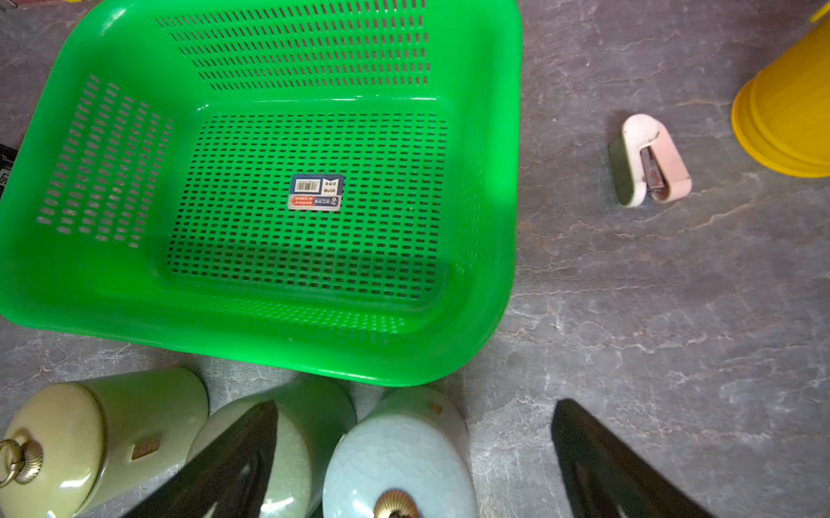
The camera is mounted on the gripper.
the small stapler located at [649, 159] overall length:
6.6cm
